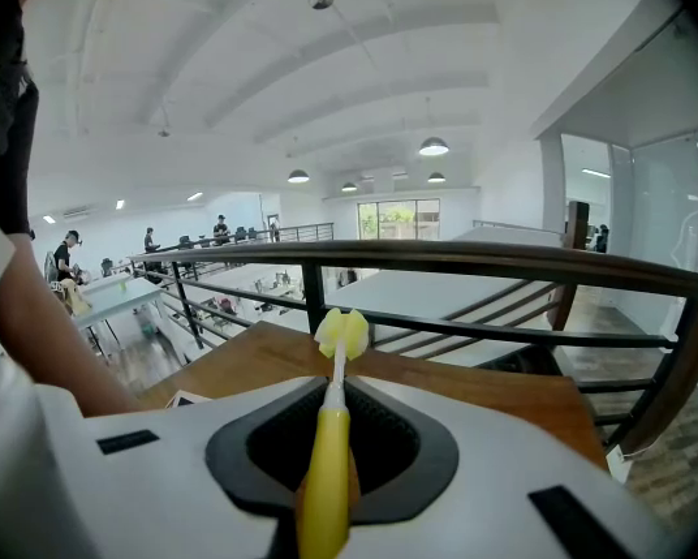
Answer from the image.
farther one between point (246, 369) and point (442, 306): Point (442, 306)
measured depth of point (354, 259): 0.6 metres
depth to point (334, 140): 4.8 metres
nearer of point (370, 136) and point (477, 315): Point (477, 315)
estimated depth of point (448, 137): 4.3 metres
